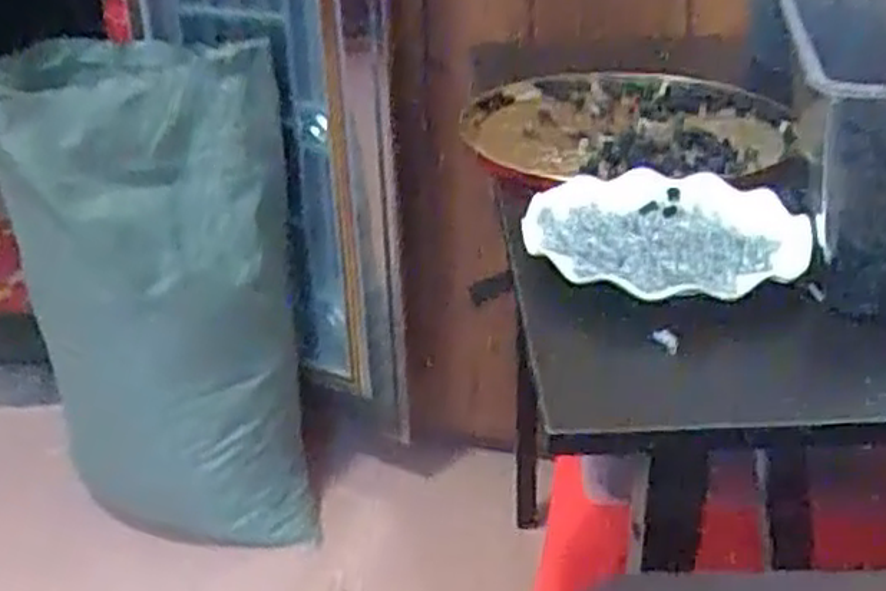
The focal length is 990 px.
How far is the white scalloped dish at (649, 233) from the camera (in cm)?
66.8
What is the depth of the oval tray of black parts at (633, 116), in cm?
93.4
